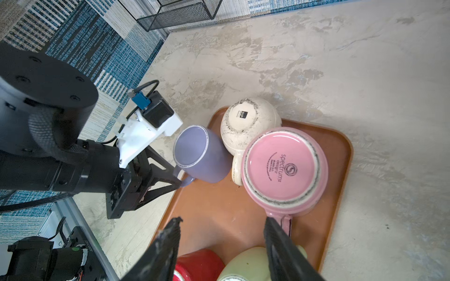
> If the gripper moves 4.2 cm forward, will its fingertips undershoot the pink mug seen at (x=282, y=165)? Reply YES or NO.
YES.
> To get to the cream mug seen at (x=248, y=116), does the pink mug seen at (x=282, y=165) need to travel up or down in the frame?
Up.
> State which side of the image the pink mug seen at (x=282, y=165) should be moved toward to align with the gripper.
Left.
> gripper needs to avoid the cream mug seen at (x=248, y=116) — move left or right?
Left.
